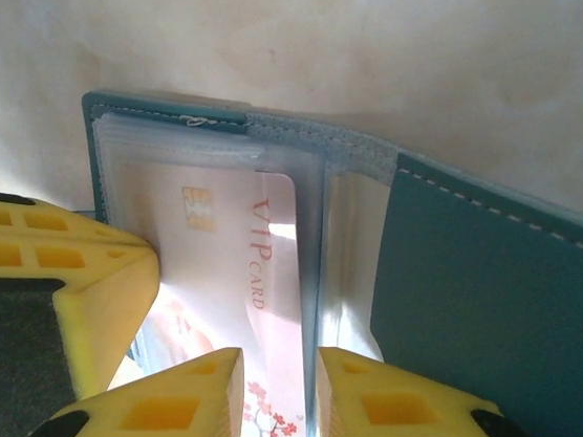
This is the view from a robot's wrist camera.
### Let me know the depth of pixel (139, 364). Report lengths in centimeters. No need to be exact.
About 15 cm

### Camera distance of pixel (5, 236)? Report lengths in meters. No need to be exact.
About 0.09 m

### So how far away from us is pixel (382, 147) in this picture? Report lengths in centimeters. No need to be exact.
About 9 cm

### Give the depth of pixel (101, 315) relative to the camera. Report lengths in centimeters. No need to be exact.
About 9 cm

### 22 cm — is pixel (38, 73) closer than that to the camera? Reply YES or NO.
YES

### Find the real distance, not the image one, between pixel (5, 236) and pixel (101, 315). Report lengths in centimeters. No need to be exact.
About 3 cm

